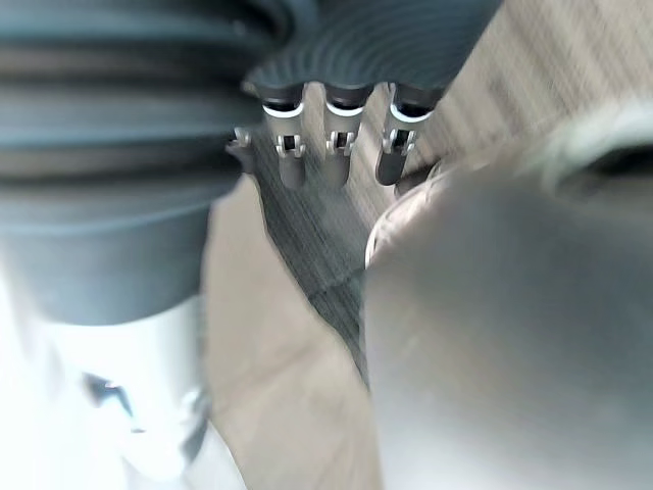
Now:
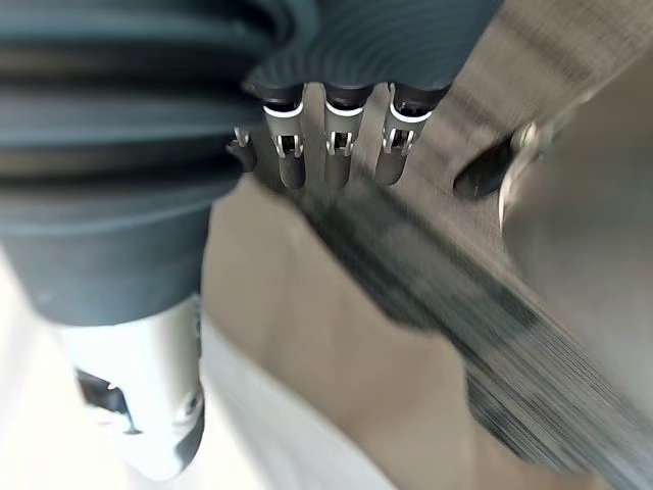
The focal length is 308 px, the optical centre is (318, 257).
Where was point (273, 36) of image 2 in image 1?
on the gripper
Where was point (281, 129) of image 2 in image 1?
on the gripper
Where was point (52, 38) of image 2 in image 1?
on the gripper
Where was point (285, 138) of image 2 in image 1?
on the gripper
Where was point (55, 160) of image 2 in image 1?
on the gripper
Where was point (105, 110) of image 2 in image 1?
on the gripper
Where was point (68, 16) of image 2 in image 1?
on the gripper
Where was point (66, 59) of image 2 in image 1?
on the gripper
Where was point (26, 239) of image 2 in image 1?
on the gripper
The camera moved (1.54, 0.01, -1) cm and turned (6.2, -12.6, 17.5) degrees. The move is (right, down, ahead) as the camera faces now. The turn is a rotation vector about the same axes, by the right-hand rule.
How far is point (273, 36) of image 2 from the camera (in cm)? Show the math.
Same point in image 1: it moves with the camera, so can't triangulate
Estimated depth ≈ 5.3 cm
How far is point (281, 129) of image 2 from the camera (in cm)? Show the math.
Same point in image 1: it moves with the camera, so can't triangulate
Estimated depth ≈ 13.2 cm
